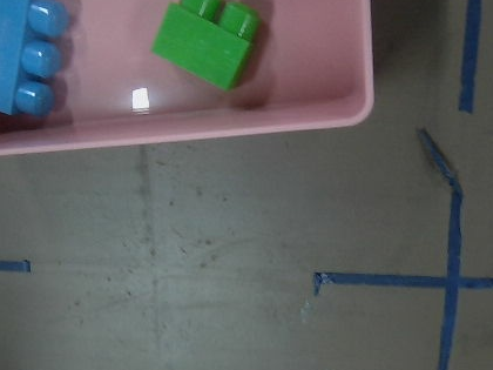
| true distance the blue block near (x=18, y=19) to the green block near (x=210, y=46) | 0.15 metres |
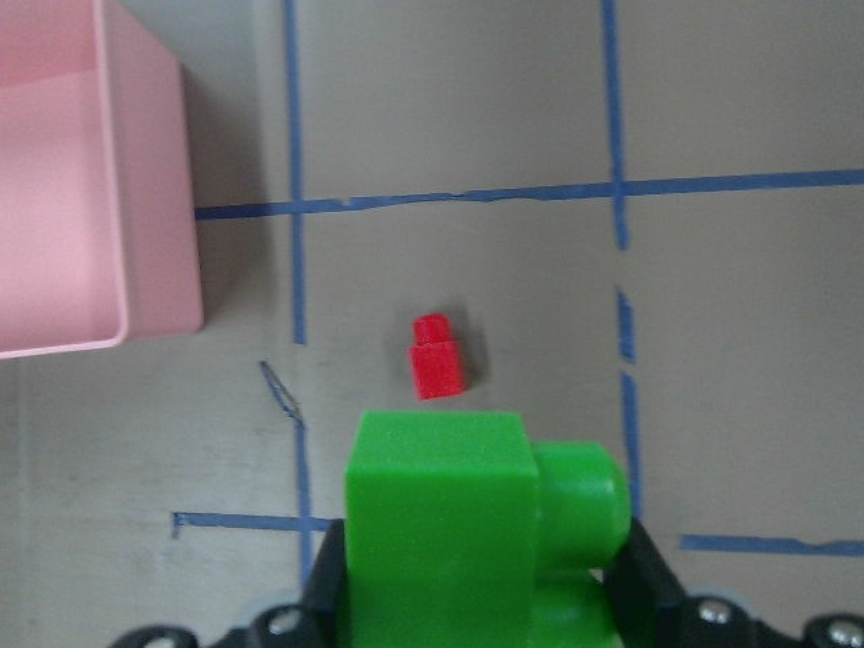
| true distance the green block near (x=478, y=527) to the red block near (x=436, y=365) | 0.30 metres |
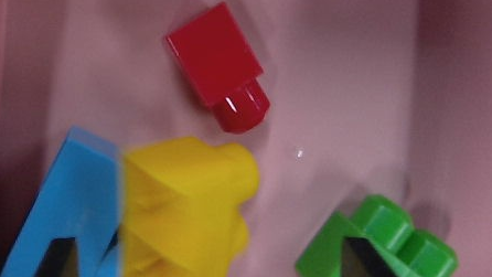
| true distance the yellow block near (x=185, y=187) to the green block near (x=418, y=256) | 0.15 metres |
